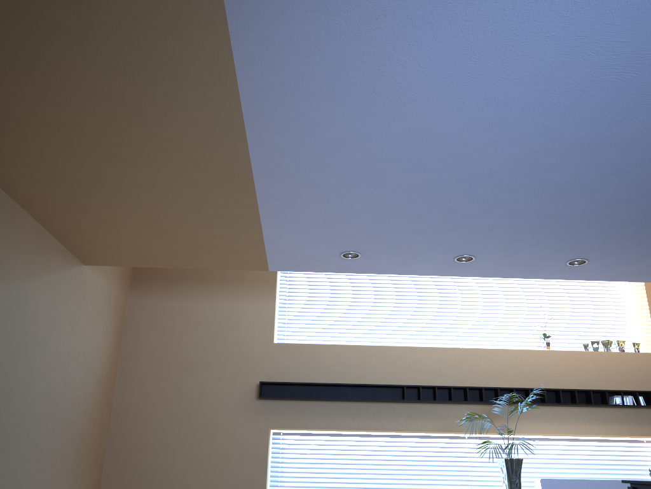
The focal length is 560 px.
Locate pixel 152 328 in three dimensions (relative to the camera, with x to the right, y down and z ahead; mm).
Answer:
(-2416, 968, 7861)

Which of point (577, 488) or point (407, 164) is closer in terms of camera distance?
point (407, 164)

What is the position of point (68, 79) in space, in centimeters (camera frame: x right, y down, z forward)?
(-149, -104, 328)

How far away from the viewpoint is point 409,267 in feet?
20.5

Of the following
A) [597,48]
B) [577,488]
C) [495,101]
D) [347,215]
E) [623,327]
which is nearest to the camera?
[597,48]

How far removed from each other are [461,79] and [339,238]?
2509 millimetres

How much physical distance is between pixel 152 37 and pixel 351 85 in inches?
43.8

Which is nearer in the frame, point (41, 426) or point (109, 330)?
point (41, 426)

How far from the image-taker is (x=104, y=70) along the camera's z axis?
126 inches

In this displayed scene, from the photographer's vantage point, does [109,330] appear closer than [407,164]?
No

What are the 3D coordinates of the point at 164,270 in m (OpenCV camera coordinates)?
(-2.32, 0.16, 8.16)

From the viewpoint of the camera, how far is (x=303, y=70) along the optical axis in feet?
10.4

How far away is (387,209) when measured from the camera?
191 inches

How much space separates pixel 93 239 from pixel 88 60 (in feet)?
9.35

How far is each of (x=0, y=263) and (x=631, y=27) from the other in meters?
4.74

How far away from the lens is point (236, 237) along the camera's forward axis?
5510 millimetres

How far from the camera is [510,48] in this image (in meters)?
2.96

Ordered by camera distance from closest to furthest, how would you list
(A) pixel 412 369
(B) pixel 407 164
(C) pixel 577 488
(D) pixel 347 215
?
1. (B) pixel 407 164
2. (D) pixel 347 215
3. (C) pixel 577 488
4. (A) pixel 412 369

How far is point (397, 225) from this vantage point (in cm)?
518

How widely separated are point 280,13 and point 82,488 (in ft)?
19.7

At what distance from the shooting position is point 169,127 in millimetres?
3720

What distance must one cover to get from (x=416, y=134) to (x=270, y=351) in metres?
4.78

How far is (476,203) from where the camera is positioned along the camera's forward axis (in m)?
4.71
